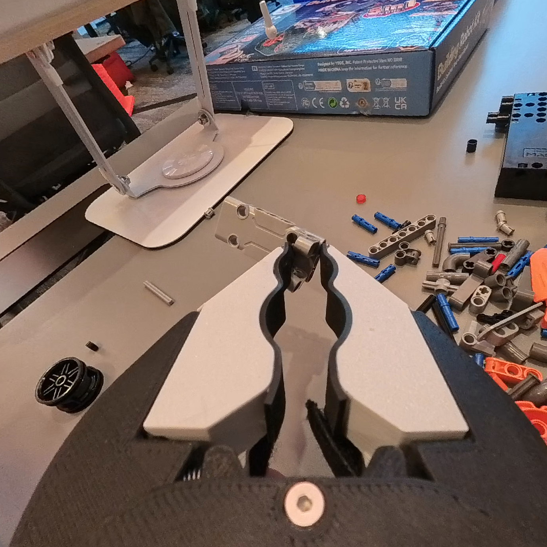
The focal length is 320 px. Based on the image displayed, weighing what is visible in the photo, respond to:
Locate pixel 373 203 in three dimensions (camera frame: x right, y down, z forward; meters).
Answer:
(0.083, -0.057, 0.255)

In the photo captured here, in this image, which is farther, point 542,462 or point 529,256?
point 529,256

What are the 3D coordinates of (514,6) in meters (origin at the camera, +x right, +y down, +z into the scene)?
(0.332, -0.366, 0.413)

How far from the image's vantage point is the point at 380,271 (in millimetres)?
211

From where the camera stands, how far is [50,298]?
0.310 meters

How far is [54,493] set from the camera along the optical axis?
0.057m

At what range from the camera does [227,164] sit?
363 millimetres

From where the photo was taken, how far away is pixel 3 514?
7.50 inches

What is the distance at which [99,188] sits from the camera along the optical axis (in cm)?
42.8

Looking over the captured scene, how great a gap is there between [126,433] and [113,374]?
0.186 meters

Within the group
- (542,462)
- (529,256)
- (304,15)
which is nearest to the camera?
(542,462)

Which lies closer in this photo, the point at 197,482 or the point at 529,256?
the point at 197,482

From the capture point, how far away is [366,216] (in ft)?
0.817

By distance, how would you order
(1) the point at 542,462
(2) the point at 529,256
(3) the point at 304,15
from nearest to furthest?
(1) the point at 542,462
(2) the point at 529,256
(3) the point at 304,15

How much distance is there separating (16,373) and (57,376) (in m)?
0.067

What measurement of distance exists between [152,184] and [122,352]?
0.688ft

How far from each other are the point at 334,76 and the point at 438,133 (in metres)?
0.126

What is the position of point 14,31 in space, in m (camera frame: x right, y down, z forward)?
(-0.155, -0.147, 0.217)

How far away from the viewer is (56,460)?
6.2cm

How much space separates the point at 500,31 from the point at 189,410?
0.545 metres

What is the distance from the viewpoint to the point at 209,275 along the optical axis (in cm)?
26.3

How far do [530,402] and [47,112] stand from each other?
1380 mm
